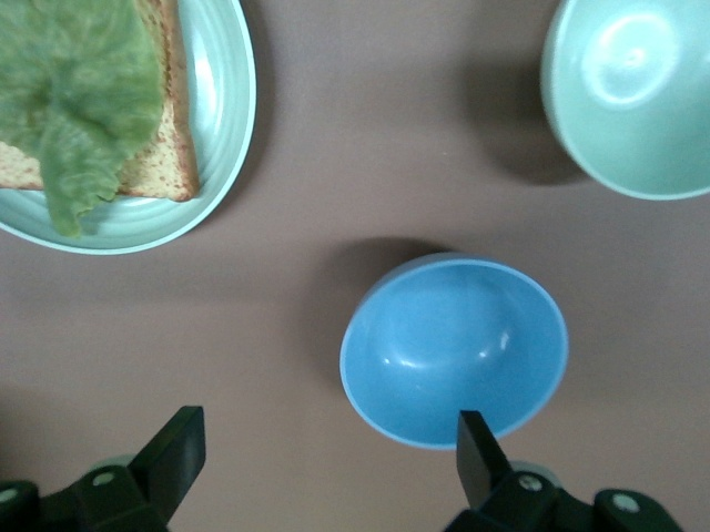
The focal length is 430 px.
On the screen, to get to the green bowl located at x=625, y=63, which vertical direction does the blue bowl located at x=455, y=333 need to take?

up

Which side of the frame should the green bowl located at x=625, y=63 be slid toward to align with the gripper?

left

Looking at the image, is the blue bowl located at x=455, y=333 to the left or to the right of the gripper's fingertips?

right

